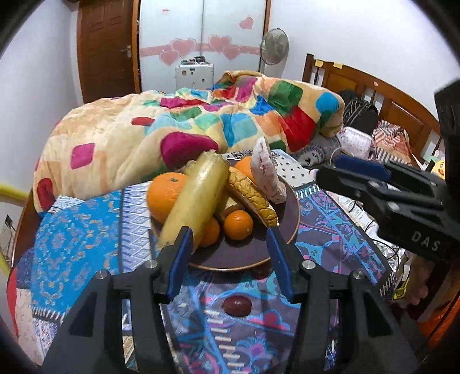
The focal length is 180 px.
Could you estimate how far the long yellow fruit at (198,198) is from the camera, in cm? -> 15.5cm.
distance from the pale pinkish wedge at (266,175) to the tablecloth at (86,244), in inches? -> About 9.9in apart.
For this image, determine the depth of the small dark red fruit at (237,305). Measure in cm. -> Maybe 13.3cm.
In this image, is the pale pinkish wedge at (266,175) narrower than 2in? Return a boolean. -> true
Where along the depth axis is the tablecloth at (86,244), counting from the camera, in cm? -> It's about 17.3cm away.
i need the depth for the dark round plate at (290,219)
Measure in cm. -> It's roughly 20.9cm from the lens.
